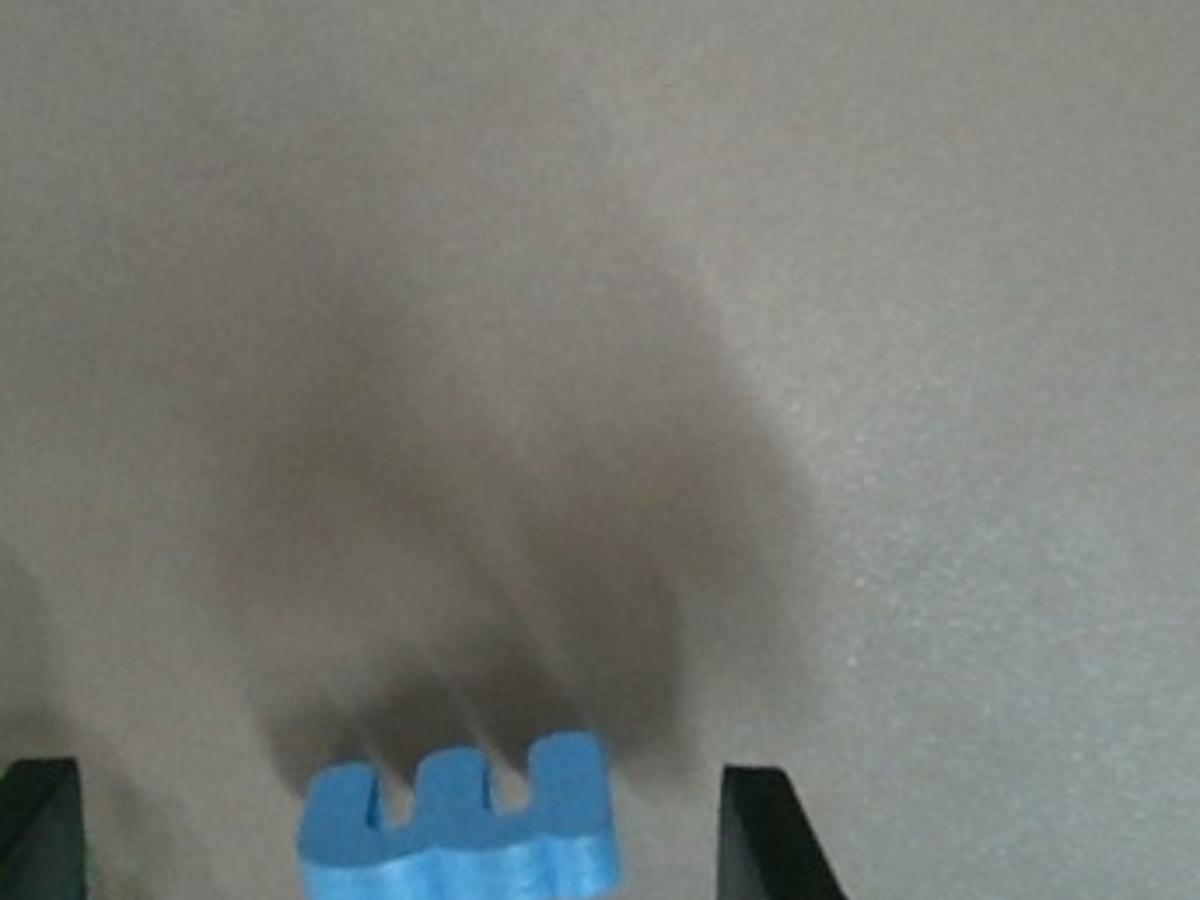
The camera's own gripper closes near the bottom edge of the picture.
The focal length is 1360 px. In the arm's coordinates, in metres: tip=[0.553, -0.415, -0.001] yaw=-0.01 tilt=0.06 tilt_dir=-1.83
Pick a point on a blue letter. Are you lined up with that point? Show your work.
Blue letter: pixel (456, 831)
Going straight down, the gripper lands at: (398, 864)
Gap right in the image ≈ 0.008 m
Gap up in the image ≈ 0.012 m
Image right, in the arm's axes = (cos(yaw), sin(yaw)) = (cos(-0.01), sin(-0.01)) = (1.000, -0.010)
Image up, in the arm's axes = (-sin(yaw), cos(yaw)) = (0.010, 1.000)
Move = gap right · image right + gap up · image up = 0.008 · (1.000, -0.010) + 0.012 · (0.010, 1.000) = (0.008, 0.012) m
Goal = tip + move = (0.553, -0.415) + (0.008, 0.012) = (0.561, -0.403) m
Length of the move = √(0.008² + 0.012²) = 0.014 m
Lined up (within 0.02 m)? 0.014 < 0.02, so yes
